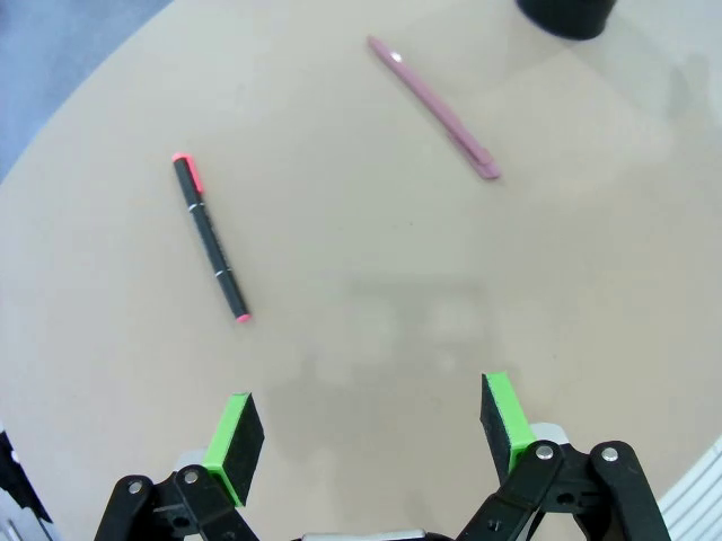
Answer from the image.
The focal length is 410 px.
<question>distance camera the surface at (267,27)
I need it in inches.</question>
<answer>11.4 inches</answer>
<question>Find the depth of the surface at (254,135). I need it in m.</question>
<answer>0.279 metres</answer>
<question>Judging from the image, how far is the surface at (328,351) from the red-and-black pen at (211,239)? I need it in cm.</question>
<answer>11.0 centimetres</answer>
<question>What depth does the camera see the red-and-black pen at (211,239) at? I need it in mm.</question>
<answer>265 millimetres</answer>
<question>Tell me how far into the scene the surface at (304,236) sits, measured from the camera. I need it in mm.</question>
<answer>266 millimetres</answer>
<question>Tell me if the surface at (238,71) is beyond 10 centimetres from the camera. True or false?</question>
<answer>true</answer>
